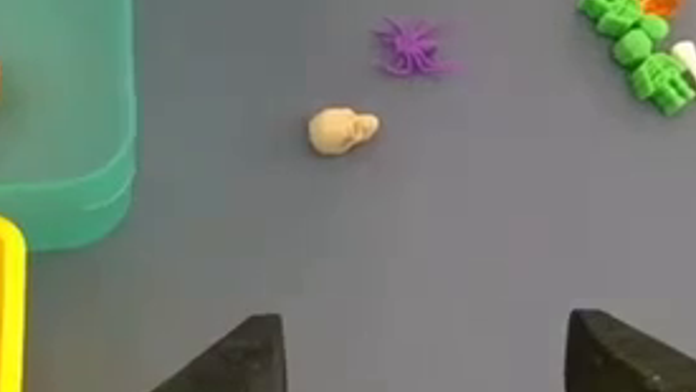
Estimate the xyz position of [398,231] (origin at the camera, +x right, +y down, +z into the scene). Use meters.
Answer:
(0.017, 0.012, 0.278)

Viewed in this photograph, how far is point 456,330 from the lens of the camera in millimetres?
267

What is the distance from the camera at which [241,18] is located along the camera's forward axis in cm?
30.3

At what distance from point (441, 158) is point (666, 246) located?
8.6 centimetres

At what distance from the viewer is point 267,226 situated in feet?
0.894

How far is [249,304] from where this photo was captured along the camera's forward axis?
0.261m

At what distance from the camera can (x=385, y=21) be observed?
1.023ft

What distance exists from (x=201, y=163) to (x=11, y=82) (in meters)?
0.071

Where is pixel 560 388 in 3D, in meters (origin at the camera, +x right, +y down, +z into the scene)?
(0.069, 0.062, 0.264)

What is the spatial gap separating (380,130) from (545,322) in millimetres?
87

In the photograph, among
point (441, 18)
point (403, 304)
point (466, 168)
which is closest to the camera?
point (403, 304)

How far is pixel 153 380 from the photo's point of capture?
247 millimetres

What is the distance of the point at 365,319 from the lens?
0.265m

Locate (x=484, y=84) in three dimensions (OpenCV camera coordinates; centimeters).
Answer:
(5.1, -4.1, 30.7)

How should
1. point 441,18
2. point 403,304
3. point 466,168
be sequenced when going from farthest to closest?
1. point 441,18
2. point 466,168
3. point 403,304

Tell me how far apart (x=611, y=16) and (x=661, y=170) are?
6.2cm

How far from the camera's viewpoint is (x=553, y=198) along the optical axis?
29.2cm

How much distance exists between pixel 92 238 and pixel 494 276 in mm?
132

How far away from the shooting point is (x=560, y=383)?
0.265 m

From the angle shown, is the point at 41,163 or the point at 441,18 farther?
the point at 441,18

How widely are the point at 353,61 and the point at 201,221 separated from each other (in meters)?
0.083

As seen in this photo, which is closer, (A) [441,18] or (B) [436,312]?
(B) [436,312]
